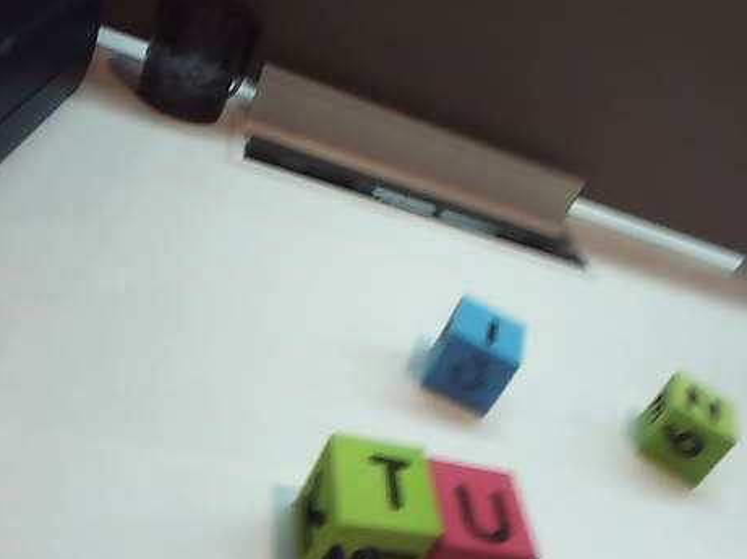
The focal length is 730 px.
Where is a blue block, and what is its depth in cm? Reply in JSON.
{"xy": [477, 354], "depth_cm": 47.3}
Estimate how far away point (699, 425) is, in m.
0.520
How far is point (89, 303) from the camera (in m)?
0.423
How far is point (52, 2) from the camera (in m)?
0.507
